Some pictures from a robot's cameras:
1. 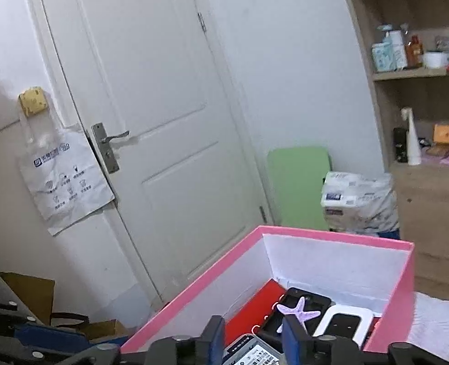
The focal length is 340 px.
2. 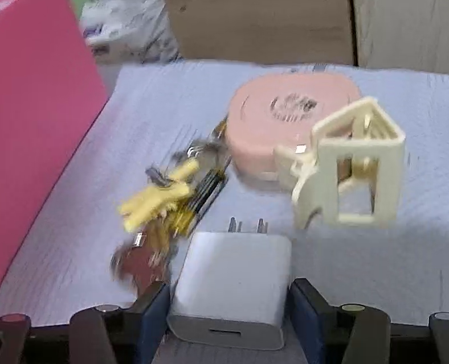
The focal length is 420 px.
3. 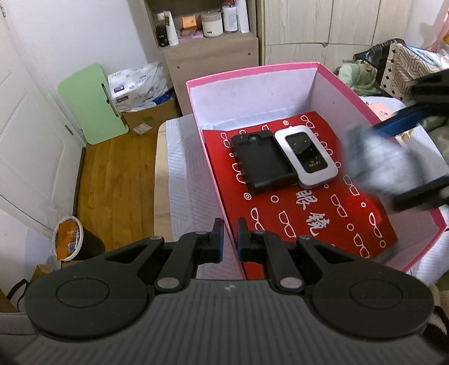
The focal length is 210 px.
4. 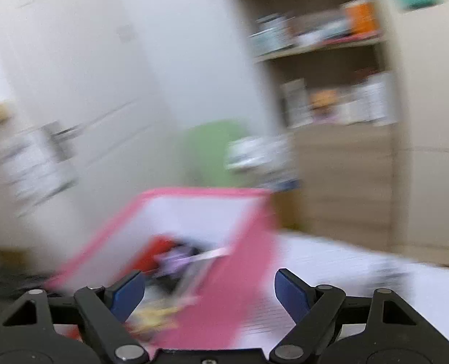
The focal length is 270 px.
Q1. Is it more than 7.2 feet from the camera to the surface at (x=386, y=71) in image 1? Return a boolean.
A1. False

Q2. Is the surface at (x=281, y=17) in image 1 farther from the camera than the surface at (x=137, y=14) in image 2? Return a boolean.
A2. True

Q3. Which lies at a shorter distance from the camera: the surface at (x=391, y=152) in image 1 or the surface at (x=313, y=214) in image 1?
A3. The surface at (x=391, y=152) in image 1.

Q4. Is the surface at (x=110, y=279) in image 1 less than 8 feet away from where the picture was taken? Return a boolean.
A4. True

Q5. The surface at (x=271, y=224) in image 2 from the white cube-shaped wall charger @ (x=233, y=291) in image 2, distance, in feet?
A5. 0.2 feet.

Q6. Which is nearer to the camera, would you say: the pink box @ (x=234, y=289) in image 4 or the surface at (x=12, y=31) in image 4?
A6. The pink box @ (x=234, y=289) in image 4.

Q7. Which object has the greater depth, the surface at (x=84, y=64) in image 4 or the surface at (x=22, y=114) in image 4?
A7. The surface at (x=84, y=64) in image 4.

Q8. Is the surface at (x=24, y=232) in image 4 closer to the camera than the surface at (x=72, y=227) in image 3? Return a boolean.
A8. False

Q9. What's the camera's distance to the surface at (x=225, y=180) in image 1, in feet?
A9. 5.4 feet.

